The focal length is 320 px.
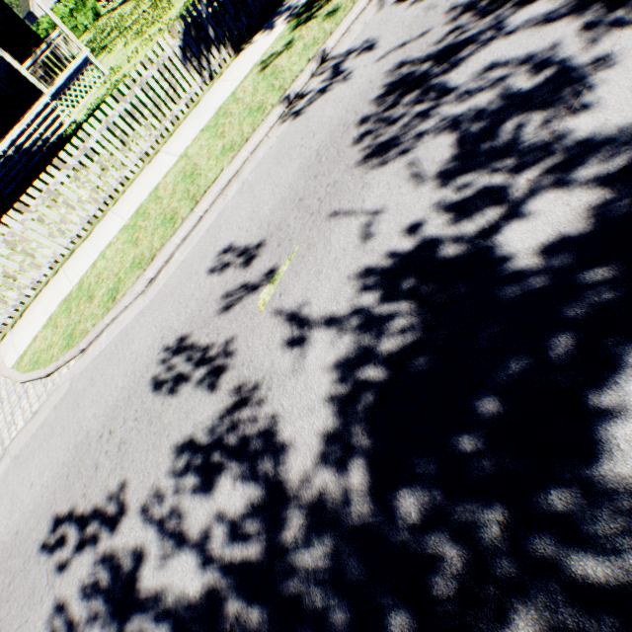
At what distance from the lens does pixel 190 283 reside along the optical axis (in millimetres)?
4789

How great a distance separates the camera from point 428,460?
239 cm

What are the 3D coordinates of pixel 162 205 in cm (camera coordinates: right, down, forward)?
(-296, -212, 610)

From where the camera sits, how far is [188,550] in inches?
116

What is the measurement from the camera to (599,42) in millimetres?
3281

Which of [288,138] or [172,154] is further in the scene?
[172,154]

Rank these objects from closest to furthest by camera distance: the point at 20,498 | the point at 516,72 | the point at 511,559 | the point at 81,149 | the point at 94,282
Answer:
the point at 511,559
the point at 516,72
the point at 20,498
the point at 94,282
the point at 81,149

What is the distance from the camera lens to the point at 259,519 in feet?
9.09

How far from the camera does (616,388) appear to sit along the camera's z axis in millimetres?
2072

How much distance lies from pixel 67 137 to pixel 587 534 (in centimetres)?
1832

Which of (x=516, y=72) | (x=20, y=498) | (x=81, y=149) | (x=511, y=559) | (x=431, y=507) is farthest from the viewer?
(x=81, y=149)

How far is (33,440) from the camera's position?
4.84 metres

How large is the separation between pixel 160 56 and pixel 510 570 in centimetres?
1004

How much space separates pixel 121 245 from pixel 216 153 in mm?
2560

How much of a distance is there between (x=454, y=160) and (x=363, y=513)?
3.59 meters

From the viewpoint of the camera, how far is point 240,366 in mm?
3627

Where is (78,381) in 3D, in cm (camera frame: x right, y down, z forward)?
(-373, 103, 496)

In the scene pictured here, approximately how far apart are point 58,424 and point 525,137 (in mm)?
7041

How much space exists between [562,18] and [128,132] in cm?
795

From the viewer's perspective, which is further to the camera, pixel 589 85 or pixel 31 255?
pixel 31 255

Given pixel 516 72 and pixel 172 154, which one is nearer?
pixel 516 72

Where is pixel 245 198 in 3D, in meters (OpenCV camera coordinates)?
(-1.14, -1.89, 5.10)

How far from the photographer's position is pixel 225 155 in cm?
580
